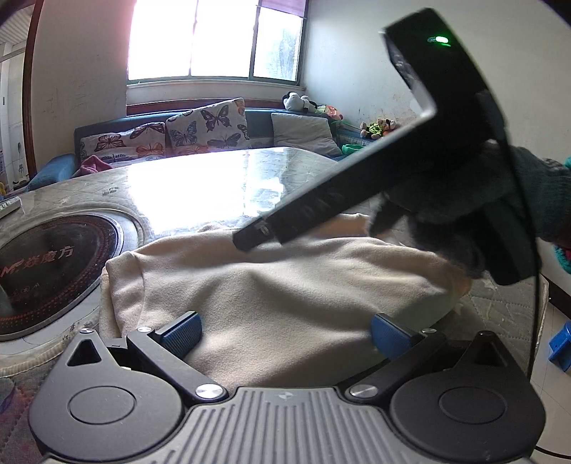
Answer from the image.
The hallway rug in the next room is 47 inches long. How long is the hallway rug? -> The hallway rug is 47 inches long.
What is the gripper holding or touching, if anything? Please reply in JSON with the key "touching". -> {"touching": "cream cloth"}
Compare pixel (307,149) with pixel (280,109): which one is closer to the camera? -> Pixel (307,149).
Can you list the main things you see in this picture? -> There's a gripper, a cloth, a table, a round dark item, a sofa with cushions, a window and some stuffed toys.
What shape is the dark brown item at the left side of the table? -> It is round.
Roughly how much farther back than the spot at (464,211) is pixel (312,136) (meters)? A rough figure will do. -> 2.0 metres.
